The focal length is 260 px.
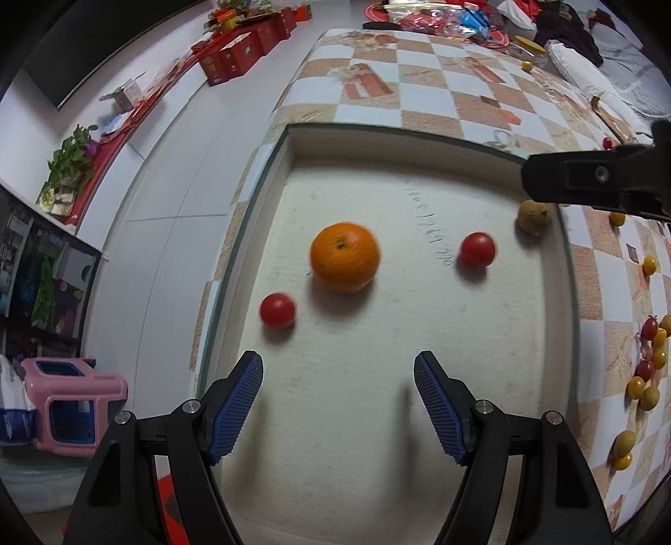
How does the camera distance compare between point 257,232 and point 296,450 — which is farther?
point 257,232

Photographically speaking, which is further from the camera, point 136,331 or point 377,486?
point 136,331

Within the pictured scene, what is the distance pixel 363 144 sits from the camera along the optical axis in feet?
0.560

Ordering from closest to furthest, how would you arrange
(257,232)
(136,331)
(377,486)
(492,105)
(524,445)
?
(524,445), (377,486), (257,232), (492,105), (136,331)

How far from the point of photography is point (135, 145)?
2.960 ft

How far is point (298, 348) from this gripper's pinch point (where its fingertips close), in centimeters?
2.8

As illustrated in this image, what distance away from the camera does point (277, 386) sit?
141mm

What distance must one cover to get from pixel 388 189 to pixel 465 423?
6.12 inches

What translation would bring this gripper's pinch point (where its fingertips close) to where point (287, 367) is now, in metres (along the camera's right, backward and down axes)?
(-0.029, -0.013, 0.013)

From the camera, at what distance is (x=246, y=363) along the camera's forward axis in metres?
0.101

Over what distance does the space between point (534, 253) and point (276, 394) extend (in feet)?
0.665

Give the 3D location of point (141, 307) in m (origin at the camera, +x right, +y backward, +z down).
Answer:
(-0.785, -0.815, 0.084)

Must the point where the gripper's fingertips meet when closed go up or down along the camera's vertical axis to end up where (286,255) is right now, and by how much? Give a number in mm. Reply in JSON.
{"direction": "up", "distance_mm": 55}

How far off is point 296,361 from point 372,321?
49 mm

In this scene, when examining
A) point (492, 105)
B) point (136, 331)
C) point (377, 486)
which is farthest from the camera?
point (136, 331)

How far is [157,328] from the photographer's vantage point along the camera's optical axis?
782 mm

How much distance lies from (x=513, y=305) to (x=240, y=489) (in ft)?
0.710

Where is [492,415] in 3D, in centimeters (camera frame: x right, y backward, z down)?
(5.0, -6.6, 4.2)

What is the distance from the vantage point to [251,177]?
19.2cm

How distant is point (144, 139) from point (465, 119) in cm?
154.4

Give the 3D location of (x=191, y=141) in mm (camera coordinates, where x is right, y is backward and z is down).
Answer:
(-790, -1071, -779)

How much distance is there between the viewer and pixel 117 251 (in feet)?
3.016

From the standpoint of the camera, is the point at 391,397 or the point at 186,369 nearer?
the point at 391,397

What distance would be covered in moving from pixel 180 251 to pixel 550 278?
1061 millimetres

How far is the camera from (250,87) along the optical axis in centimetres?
119.0

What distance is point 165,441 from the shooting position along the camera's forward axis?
5.8cm

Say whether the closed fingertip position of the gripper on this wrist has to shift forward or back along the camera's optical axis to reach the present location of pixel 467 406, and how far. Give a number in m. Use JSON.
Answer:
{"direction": "back", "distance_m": 0.058}
